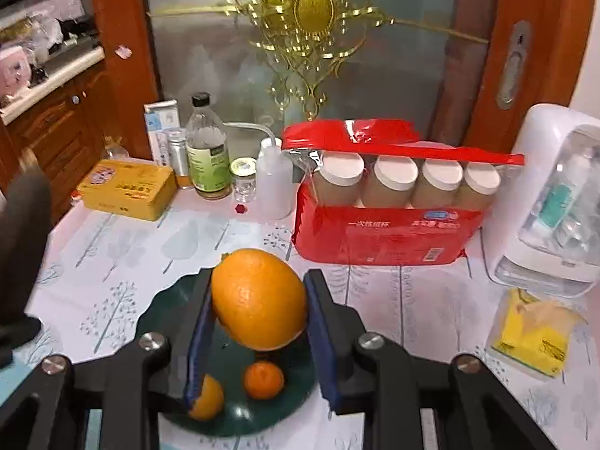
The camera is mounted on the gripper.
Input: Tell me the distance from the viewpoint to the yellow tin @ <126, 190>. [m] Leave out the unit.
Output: 0.577
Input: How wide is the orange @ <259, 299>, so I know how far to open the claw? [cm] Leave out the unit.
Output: 3.2
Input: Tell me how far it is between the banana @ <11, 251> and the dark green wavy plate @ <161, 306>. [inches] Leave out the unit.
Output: 13.1
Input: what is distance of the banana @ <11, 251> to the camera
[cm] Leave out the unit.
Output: 12.1
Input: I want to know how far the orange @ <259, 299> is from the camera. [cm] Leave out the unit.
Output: 10.1
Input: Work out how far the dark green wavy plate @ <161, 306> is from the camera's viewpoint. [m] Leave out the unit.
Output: 0.427
